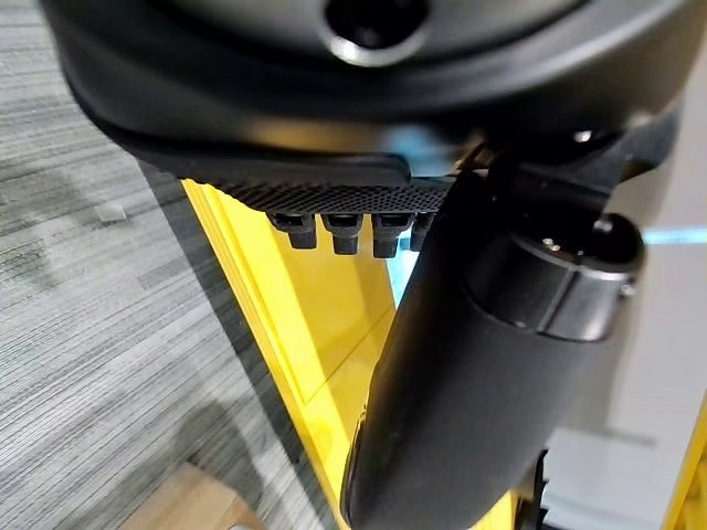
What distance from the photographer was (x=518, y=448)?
0.079 metres

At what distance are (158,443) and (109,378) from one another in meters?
0.174

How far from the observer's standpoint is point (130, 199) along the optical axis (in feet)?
1.925

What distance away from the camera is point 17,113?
0.456m

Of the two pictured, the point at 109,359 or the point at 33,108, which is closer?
the point at 33,108

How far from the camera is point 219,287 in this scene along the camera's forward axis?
0.739 m

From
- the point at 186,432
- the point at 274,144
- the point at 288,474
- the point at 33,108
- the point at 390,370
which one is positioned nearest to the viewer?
the point at 274,144

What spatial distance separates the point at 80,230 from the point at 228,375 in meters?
0.413

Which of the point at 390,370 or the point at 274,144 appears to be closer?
the point at 274,144

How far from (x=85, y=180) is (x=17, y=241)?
130 mm

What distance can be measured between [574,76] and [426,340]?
0.174 ft

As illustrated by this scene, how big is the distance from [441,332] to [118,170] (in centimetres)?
69.0

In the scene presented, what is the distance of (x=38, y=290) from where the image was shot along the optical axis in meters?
0.495

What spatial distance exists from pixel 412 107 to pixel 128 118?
0.158 ft

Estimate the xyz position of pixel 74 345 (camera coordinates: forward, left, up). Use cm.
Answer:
(53.7, 47.5, -11.0)

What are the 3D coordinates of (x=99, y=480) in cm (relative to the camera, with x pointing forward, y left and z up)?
(58.0, 47.3, -35.8)

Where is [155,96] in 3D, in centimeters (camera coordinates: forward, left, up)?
(5.2, 3.3, 2.8)

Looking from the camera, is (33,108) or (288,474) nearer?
(33,108)

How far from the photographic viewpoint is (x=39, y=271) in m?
0.494

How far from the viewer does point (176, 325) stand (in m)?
0.668

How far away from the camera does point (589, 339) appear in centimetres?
6.3

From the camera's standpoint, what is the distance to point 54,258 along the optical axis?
1.665 ft

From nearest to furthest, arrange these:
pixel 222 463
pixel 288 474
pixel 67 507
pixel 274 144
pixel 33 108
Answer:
1. pixel 274 144
2. pixel 33 108
3. pixel 67 507
4. pixel 222 463
5. pixel 288 474
